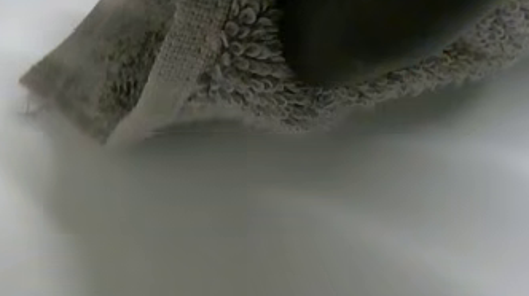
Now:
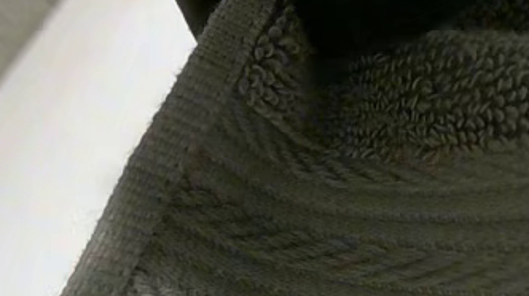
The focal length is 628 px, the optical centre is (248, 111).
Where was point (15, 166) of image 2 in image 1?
out of view
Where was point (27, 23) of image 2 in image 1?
out of view
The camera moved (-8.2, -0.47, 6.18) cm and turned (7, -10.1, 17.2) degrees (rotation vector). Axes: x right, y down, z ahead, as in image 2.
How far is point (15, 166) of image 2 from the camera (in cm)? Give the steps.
Same point in image 1: out of view, so can't triangulate
Depth by eye ~ 39.8 cm
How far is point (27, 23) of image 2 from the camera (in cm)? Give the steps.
Same point in image 1: out of view, so can't triangulate
Depth by eye ~ 55.4 cm
